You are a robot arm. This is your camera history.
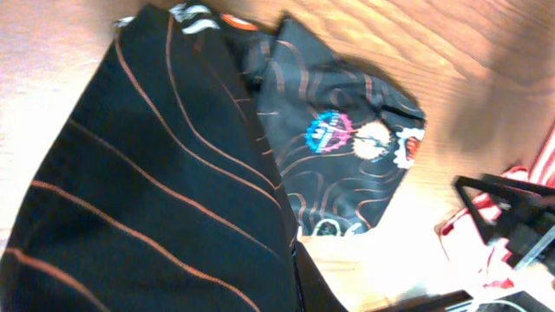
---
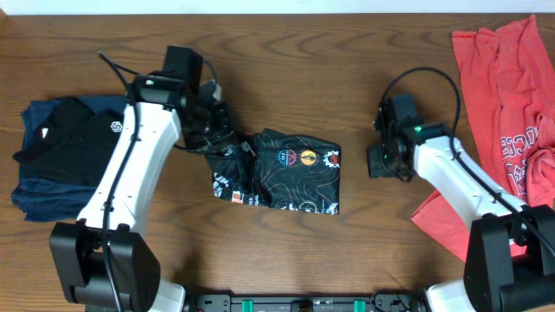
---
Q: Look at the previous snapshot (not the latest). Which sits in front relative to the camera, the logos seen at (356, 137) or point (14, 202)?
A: Point (14, 202).
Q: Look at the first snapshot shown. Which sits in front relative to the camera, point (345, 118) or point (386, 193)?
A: Point (345, 118).
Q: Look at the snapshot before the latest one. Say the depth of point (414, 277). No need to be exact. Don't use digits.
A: Forty-seven centimetres.
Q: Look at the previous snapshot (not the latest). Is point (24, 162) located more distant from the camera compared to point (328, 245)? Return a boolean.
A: False
